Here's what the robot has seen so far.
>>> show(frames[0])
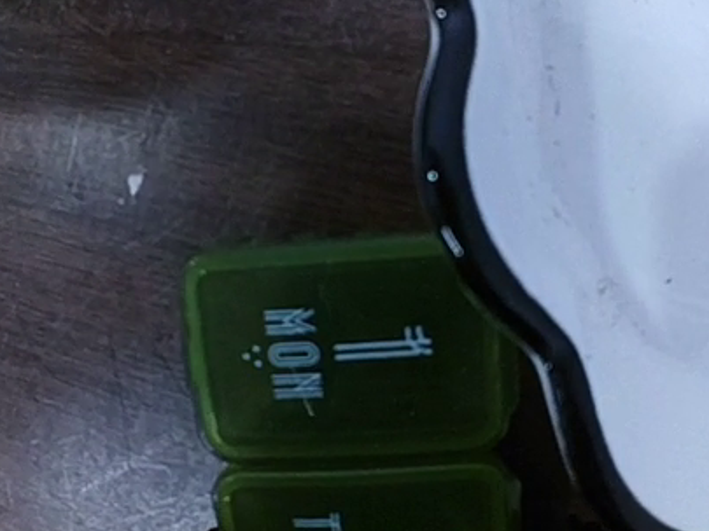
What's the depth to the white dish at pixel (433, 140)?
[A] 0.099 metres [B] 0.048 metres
B

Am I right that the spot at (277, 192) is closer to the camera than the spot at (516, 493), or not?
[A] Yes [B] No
B

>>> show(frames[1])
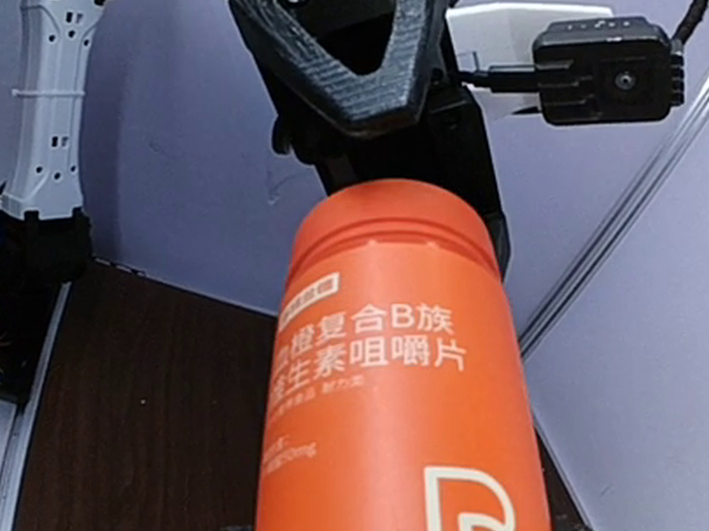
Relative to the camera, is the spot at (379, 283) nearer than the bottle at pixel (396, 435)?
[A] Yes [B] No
B

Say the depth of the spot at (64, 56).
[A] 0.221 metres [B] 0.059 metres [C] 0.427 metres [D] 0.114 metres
C

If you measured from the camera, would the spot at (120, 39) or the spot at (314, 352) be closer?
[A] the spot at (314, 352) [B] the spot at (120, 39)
A

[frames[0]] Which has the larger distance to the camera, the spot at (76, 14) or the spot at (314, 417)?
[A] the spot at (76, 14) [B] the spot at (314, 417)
A

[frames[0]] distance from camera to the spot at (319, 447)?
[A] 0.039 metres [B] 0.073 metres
B

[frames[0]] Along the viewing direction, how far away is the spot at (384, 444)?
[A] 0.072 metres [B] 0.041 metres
A

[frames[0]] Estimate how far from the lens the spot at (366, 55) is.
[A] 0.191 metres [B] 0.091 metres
B

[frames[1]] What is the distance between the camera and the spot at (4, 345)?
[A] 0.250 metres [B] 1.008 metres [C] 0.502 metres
C

